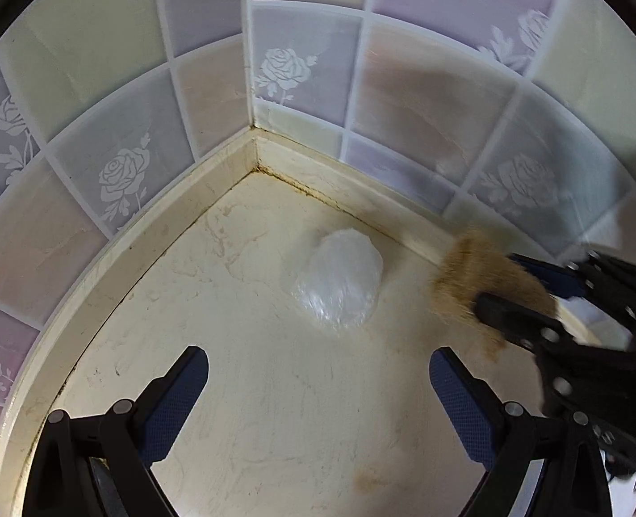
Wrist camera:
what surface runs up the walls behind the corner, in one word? tiles
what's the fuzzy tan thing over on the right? it looks like a furry sponge or scrubbing pad held by a black gripper.
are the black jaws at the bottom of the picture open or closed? they're open, with a wide gap between them.
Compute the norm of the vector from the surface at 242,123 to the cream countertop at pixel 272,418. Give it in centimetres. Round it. Approx. 25 centimeters.
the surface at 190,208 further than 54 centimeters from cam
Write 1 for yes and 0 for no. 0
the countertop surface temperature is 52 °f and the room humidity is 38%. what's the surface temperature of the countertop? the countertop surface is at 52 °f.
